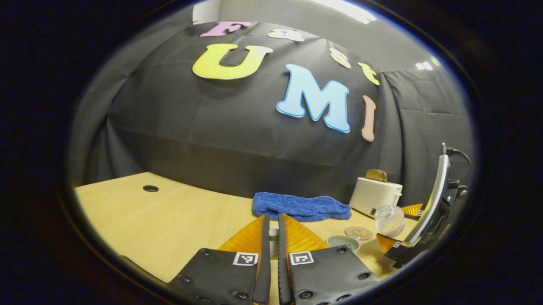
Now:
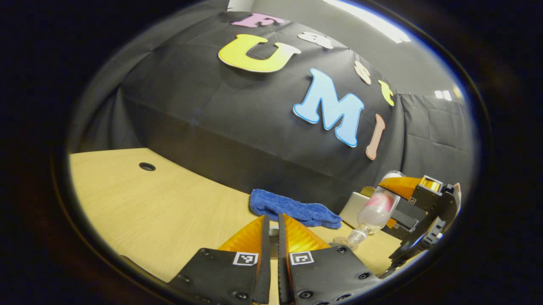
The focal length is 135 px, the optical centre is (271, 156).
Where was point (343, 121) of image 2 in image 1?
[331, 109]
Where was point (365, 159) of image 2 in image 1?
[363, 142]
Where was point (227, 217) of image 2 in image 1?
[231, 223]
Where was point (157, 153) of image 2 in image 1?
[158, 174]
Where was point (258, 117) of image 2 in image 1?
[244, 122]
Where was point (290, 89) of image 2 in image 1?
[270, 88]
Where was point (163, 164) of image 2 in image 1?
[166, 184]
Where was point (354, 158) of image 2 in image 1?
[351, 143]
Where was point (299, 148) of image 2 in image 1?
[292, 144]
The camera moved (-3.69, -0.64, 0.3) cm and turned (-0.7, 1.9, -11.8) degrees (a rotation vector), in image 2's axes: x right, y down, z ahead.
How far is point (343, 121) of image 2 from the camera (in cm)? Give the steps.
Same point in image 1: (331, 109)
Lens distortion: too large to triangulate
Estimated depth ≈ 57.0 cm
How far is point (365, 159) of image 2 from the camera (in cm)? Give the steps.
Same point in image 1: (363, 142)
Lens distortion: too large to triangulate
Estimated depth ≈ 63.2 cm
